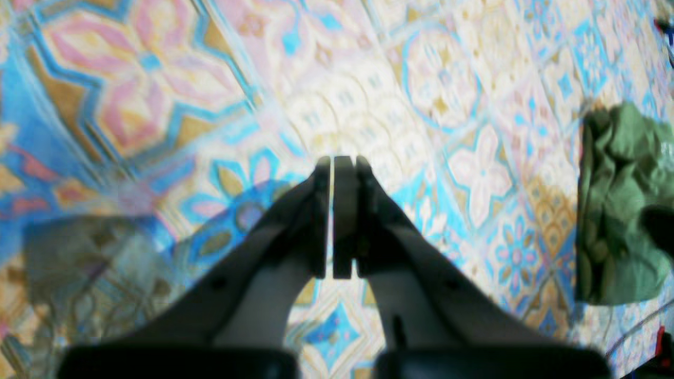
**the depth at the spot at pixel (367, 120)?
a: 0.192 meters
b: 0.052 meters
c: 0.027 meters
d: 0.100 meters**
a

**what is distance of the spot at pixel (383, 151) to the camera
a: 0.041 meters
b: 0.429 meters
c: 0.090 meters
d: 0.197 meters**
d

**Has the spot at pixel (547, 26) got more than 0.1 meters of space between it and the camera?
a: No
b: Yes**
b

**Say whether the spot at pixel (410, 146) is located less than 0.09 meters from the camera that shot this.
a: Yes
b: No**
b

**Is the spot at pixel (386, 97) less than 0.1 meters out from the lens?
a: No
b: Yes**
a

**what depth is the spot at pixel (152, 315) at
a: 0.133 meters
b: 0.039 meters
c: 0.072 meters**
a

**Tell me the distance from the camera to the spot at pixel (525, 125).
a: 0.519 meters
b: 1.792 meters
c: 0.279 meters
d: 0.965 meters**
c

